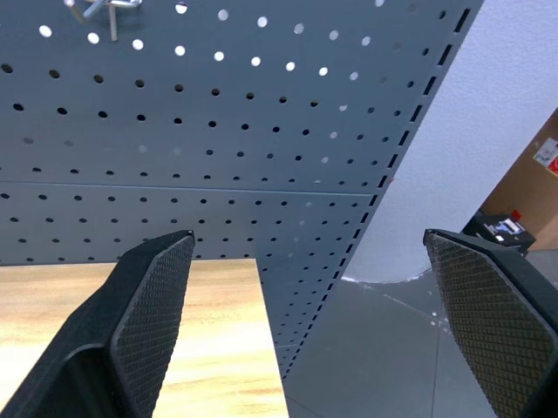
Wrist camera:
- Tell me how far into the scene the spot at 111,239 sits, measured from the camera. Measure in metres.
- Approximately 0.304 m.
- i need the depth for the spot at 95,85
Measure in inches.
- Approximately 8.5 in.
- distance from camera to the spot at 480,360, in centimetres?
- Approximately 7.8 cm.
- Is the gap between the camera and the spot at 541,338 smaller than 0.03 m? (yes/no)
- No.
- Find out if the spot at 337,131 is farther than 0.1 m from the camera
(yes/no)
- Yes.
